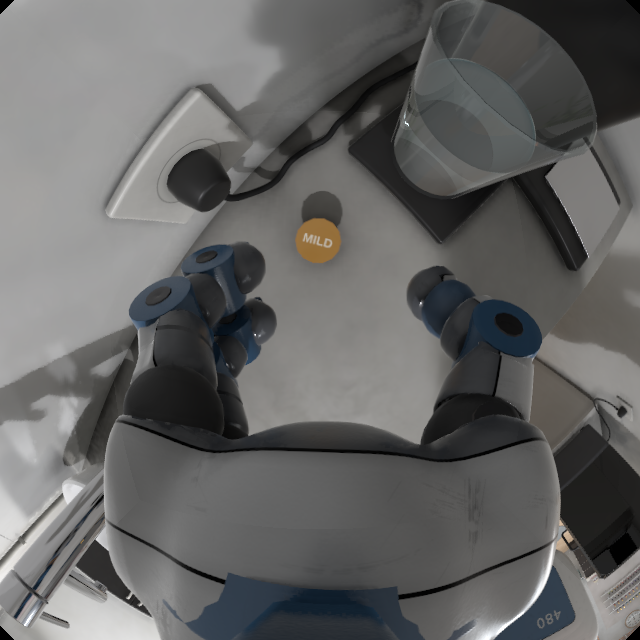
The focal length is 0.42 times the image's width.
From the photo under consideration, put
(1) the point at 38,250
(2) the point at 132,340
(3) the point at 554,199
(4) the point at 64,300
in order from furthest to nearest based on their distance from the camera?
1. (2) the point at 132,340
2. (3) the point at 554,199
3. (4) the point at 64,300
4. (1) the point at 38,250

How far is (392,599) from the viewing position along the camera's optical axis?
17 mm

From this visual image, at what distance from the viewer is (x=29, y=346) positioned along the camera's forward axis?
4.14 inches

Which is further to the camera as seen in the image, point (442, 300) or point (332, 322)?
point (332, 322)

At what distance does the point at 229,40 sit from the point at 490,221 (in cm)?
25.3

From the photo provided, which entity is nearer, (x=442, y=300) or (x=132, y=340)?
(x=442, y=300)

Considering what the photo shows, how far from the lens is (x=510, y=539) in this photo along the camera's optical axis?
2.3 centimetres

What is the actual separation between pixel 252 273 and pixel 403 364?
202mm

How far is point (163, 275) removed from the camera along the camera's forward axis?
0.239m

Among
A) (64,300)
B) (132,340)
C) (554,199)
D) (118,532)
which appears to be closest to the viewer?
(118,532)

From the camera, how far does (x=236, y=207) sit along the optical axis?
231 mm

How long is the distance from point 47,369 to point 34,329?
6.4 cm

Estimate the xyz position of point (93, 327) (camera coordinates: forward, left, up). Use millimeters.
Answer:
(178, 203, -7)

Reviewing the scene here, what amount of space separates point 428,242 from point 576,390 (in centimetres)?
114.8

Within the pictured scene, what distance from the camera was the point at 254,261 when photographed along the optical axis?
0.096m

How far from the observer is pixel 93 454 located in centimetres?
38.1

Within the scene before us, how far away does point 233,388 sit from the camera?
0.091m

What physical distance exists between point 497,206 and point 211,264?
25.9cm

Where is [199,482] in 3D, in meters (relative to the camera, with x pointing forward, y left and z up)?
(0.033, 0.018, -0.025)

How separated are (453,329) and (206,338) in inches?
3.03

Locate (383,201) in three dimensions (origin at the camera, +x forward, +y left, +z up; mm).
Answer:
(218, -57, 106)

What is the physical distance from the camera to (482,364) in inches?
2.40

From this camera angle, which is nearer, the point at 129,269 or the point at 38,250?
the point at 38,250
